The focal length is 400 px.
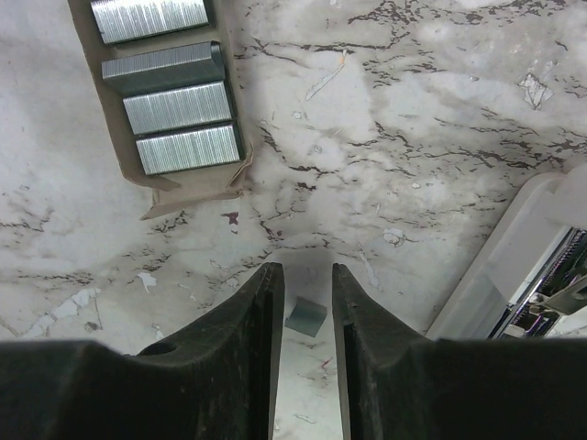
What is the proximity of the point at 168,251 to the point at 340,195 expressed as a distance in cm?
7.2

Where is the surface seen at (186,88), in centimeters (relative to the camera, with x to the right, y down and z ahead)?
(-3.4, -4.2, 13.0)

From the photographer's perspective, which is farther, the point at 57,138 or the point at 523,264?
the point at 57,138

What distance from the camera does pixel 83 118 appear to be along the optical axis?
0.474ft

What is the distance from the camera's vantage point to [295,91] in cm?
13.4

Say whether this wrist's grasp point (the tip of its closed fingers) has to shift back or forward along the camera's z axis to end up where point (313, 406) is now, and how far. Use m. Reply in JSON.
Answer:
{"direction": "forward", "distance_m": 0.037}

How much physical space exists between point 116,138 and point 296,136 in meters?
0.06

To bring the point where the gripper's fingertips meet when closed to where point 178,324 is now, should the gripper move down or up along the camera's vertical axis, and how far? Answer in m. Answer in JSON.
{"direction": "down", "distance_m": 0.025}

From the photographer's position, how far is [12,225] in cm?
16.3

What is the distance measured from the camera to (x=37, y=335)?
183 millimetres

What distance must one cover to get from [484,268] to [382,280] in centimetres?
3.9

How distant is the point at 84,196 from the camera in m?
0.15

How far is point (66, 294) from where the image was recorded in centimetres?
17.3

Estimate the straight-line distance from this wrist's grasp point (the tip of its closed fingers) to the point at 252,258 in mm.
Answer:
24

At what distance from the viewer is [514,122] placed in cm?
13.1

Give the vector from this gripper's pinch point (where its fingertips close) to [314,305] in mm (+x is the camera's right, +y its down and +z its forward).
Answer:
(4, 16, 16)

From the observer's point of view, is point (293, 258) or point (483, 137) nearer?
point (483, 137)

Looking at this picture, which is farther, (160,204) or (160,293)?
(160,293)

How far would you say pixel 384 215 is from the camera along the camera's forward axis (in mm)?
148

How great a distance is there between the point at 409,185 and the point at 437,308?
0.06m

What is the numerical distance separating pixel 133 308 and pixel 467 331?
0.14 metres

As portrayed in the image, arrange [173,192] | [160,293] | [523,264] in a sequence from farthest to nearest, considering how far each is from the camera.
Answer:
[160,293] > [173,192] > [523,264]

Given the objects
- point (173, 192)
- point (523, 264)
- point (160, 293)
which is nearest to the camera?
point (523, 264)

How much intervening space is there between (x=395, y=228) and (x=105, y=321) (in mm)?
130

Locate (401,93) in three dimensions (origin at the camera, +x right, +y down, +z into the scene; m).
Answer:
(0.036, -0.042, 0.131)

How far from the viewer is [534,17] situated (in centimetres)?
11.9

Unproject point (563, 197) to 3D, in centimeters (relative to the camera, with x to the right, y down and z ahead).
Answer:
(8.2, -0.7, 11.5)
